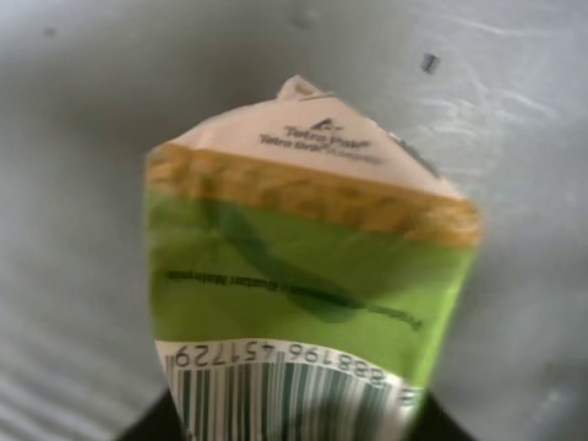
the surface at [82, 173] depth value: 0.108 metres
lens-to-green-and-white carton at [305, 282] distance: 0.064 metres
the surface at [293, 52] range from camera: 0.092 metres
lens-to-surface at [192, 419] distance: 0.062 metres
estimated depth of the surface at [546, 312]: 0.099 metres
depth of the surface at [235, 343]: 0.063 metres
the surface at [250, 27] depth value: 0.092 metres
